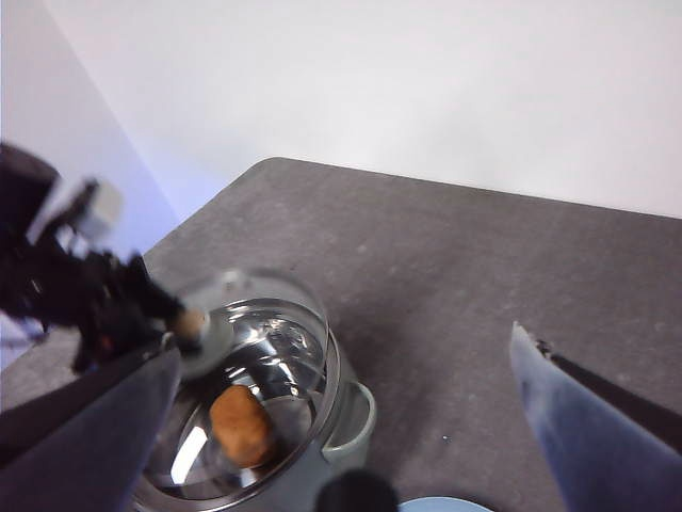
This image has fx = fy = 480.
### How far off is the potato at (240,426) from whoever took this picture?
46.8 centimeters

### Is point (411,70) less than 100 centimeters away from where the picture was taken? Write 1 for yes and 0 for no.
1

### What's the distance from my viewpoint to point (385,269)?
73.3 centimeters

### What's the distance from my viewpoint to point (232,429)?
46.7 centimeters

### quick check: point (666,97) or point (67,294) closer to cam?
point (67,294)

### Please determine whether point (523,157) is closer to the camera than point (117,16). Write 1 for yes and 0 for no.
1

